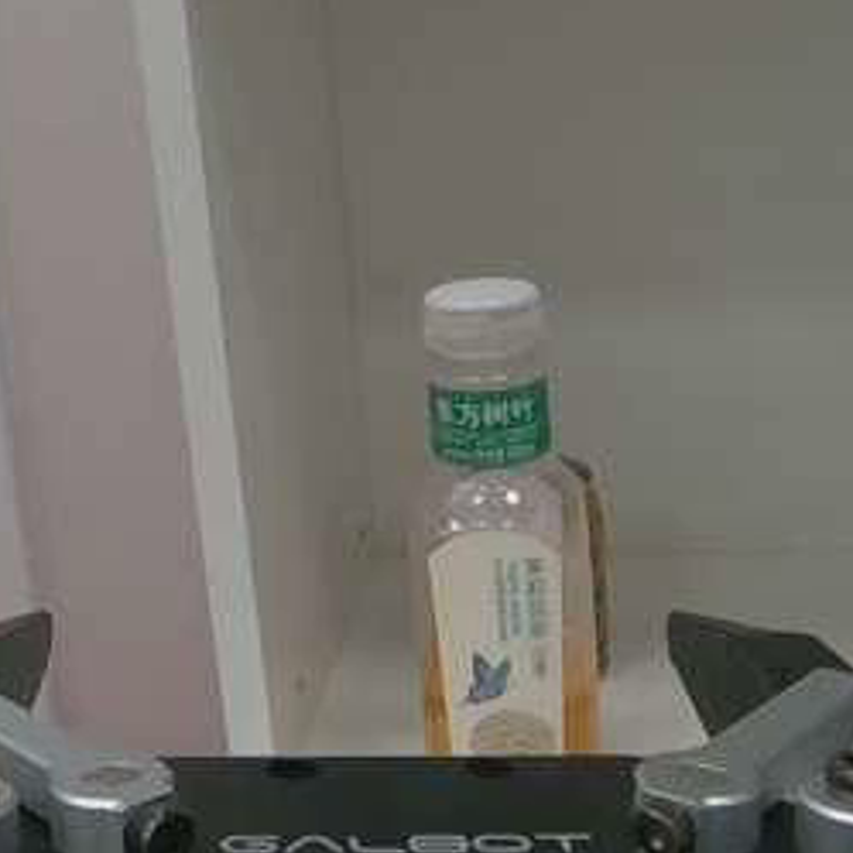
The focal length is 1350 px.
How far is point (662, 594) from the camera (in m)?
0.663
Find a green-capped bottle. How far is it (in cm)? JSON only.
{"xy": [498, 532], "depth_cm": 44.4}
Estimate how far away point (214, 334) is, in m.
0.473
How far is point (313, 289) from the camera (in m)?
0.623
